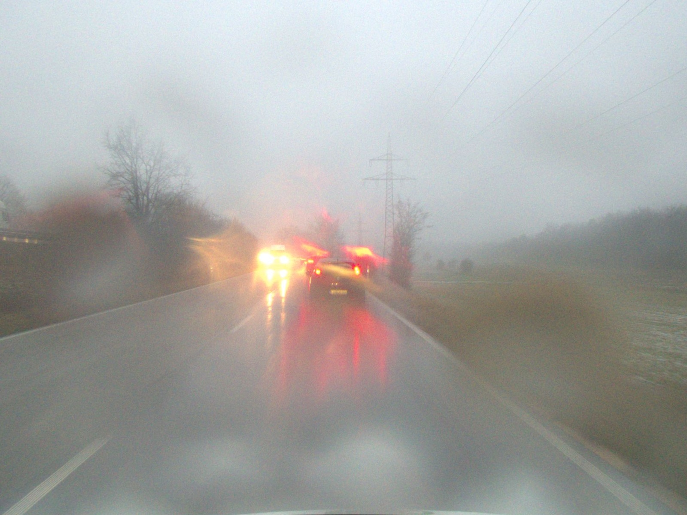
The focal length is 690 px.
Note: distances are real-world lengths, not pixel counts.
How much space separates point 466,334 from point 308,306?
673 cm

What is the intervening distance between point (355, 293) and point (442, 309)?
114 inches

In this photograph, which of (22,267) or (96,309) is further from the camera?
(22,267)

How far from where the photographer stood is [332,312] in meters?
19.6

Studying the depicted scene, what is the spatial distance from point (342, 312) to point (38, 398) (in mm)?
12533

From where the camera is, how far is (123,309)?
19.8m

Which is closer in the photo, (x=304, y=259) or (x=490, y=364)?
(x=490, y=364)

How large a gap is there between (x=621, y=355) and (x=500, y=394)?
2774cm

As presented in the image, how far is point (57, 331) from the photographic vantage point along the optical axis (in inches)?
574

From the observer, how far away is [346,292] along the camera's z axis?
64.2 ft

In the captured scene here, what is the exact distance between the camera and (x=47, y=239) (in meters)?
77.2

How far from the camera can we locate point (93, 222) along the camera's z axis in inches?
3078

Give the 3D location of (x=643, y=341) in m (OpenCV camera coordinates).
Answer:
(16.63, 4.44, 38.41)

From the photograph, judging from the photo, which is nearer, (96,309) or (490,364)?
(490,364)

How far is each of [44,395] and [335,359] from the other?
1236cm

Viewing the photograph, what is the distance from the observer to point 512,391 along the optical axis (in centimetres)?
826

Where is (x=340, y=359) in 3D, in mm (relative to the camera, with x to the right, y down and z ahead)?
(-73, 2722, 19397)

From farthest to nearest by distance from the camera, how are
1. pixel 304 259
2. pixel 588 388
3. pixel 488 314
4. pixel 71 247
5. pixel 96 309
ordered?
pixel 71 247, pixel 304 259, pixel 96 309, pixel 488 314, pixel 588 388

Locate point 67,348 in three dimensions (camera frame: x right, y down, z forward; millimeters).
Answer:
(-4455, 1408, 11208)

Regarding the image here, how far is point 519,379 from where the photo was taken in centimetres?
900

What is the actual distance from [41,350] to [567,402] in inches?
325

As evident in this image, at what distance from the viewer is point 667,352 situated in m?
34.7

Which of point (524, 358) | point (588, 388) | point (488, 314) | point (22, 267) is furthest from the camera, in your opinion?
point (22, 267)
